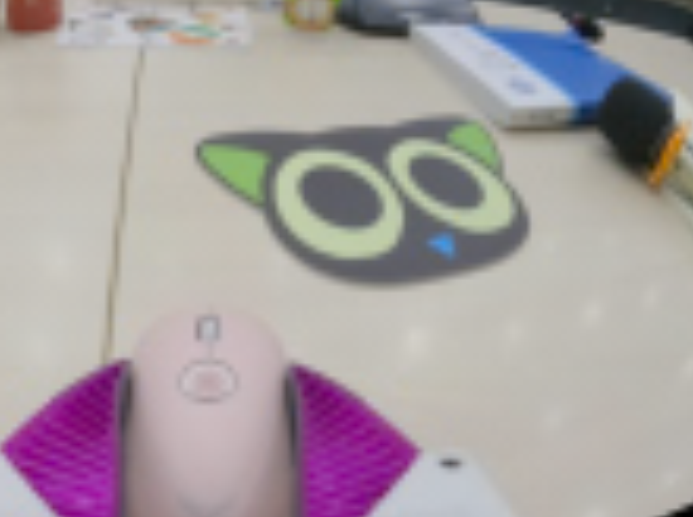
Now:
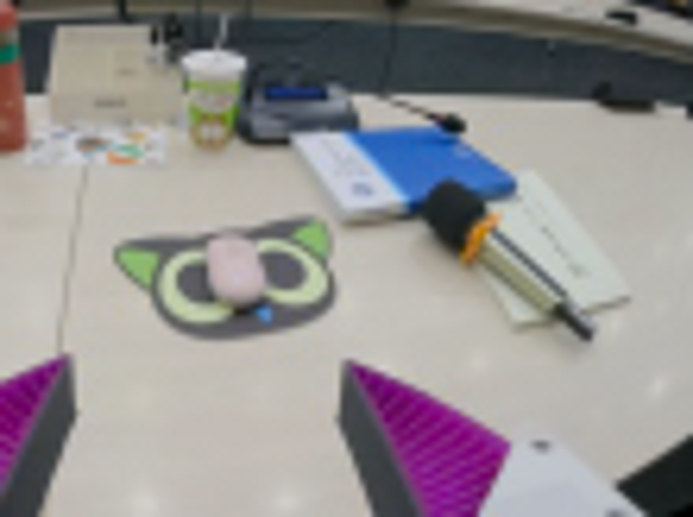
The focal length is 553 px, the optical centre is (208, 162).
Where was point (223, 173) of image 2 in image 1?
[330, 61]
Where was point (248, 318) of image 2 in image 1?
[418, 250]
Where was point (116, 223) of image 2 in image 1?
[193, 113]
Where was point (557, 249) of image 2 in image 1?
out of view
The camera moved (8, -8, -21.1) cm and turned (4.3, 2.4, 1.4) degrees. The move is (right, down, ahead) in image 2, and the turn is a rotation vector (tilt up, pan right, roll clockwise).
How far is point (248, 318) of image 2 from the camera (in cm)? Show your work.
Match in image 1: (418, 250)
Lens distortion: too large to triangulate
Depth by eye ≈ 53.3 cm
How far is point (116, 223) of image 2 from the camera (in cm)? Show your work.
Match in image 1: (193, 113)
Lens distortion: small
With the camera's turn undone = (193, 113) rotated by (-4.3, -2.4, -1.4) degrees = (169, 155)
Shift in y = 155 - 223 = -68 px
Pixels from centre = 155 - 162 = -7 px
Depth = (focal length · move down - pixels from centre · move ahead) / shift = (553 · (-8) - (-7) · (-21.1)) / (-68) = (-4424 - 147.7) / (-68) = -4571.7 / (-68) = 67.2 cm
